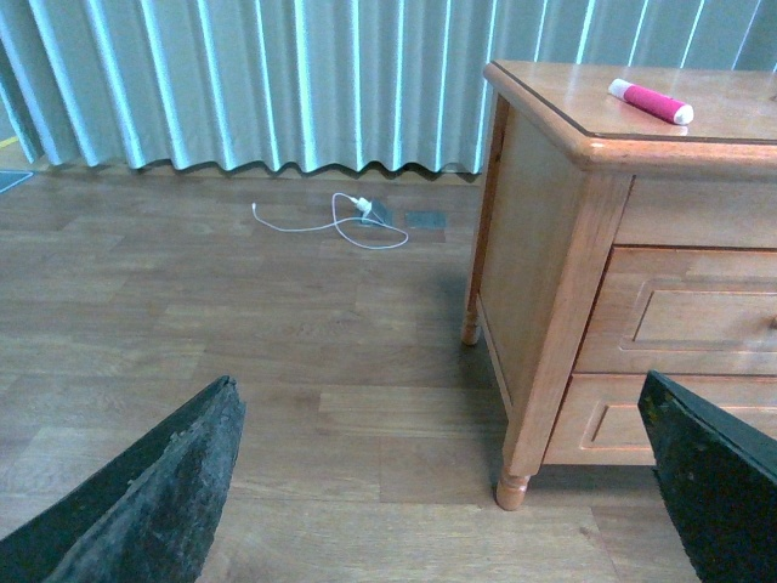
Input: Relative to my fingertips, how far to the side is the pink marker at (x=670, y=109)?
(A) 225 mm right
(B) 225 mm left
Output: (A)
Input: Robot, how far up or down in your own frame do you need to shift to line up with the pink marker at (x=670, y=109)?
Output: 6 mm up
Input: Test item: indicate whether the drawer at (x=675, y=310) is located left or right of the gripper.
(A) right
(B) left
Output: (A)
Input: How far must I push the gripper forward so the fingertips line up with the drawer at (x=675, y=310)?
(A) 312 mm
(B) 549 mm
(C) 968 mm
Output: (A)
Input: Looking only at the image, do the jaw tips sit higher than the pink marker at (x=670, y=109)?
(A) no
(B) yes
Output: (A)
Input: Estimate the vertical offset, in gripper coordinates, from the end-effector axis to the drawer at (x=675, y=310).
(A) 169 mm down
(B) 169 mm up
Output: (A)
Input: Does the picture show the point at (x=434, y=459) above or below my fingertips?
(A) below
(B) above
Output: (A)
